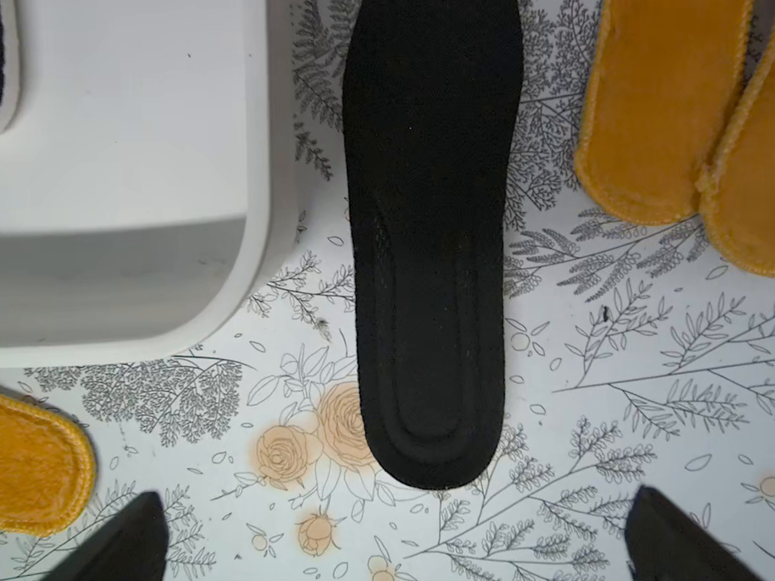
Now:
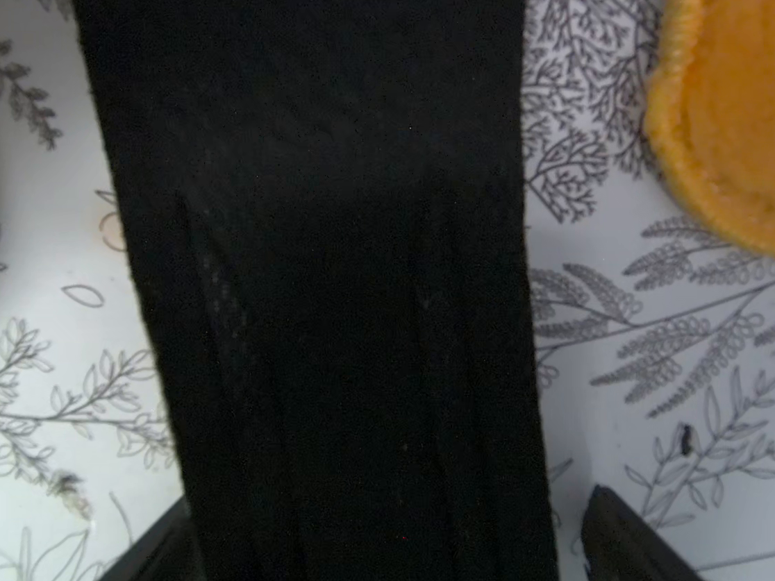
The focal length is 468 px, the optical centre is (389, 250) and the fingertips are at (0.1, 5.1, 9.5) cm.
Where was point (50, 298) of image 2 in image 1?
[322, 241]
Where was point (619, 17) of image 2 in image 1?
[563, 122]
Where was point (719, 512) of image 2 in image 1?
[625, 352]
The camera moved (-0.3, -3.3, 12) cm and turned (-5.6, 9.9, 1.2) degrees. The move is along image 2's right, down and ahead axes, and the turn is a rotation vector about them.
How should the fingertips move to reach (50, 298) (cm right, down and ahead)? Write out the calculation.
In image 1: (322, 241)
Lens distortion: small
With the camera's turn undone = (322, 241) rotated by (5.6, -9.9, -1.2) degrees = (235, 196)
Shift in x = 235 - 50 = 185 px
Pixels from centre = 235 - 389 = -154 px
Depth = (focal length * move right - pixels from centre * move ahead) / shift = (468 * (-0.3) - (-154) * 12) / 185 = (-140.4 - (-1848)) / 185 = 1707.6 / 185 = 9.2 cm
Right of the camera = (x - centre x) * depth / focal length = (50 - 389) * 9.2 / 468 = -6.7 cm
Down from the camera = (y - centre y) * depth / focal length = (298 - 250) * 9.2 / 468 = 0.9 cm
Offset = (right, down, depth) - fingertips = (-6.7, 0.9, 9.2) - (0.1, 5.1, 9.5) = (-6.8, -4.2, -0.3) cm
Is that point where the fingertips would close? no
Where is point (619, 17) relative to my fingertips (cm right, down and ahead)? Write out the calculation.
In image 1: (563, 122)
Lens distortion: small
With the camera's turn undone = (563, 122) rotated by (5.6, -9.9, -1.2) degrees = (477, 76)
Shift in x = 477 - 619 = -142 px
Pixels from centre = 477 - 389 = 88 px
Depth = (focal length * move right - pixels from centre * move ahead) / shift = (468 * (-0.3) - 88 * 12) / (-142) = (-140.4 - 1056) / (-142) = -1196.4 / (-142) = 8.4 cm
Right of the camera: about 4.2 cm
Down from the camera: about -3.9 cm
Offset = (right, down, depth) - fingertips = (4.2, -3.9, 8.4) - (0.1, 5.1, 9.5) = (4.1, -9.0, -1.1) cm
Is that point where the fingertips would close? no
